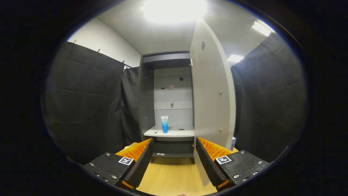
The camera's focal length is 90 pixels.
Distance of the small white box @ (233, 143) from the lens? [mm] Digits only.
418
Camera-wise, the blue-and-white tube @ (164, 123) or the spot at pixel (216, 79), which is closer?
spot at pixel (216, 79)
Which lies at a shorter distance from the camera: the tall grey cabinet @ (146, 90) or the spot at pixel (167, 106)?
tall grey cabinet @ (146, 90)
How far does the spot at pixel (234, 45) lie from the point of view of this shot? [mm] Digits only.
1487
